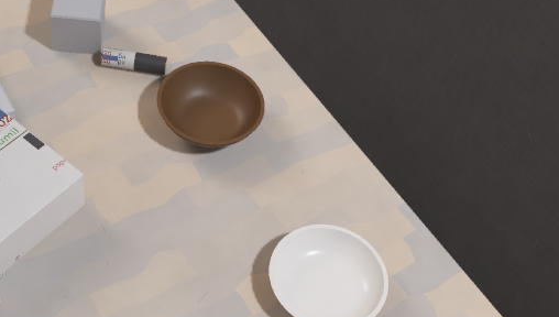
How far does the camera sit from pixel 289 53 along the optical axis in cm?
143.5

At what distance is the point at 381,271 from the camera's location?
621 mm

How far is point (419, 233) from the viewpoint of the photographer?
2.189 feet

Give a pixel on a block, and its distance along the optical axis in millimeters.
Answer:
(78,15), 689 millimeters

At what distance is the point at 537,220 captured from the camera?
1.104 m

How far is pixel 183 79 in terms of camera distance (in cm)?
69.7

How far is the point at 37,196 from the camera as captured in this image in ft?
1.931

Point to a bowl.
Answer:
(210, 104)

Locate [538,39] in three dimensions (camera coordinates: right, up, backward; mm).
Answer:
(278, 128, -994)

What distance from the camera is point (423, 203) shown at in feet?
4.228

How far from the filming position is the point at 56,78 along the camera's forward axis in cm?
69.9

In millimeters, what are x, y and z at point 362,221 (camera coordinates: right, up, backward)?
(60, -46, -665)
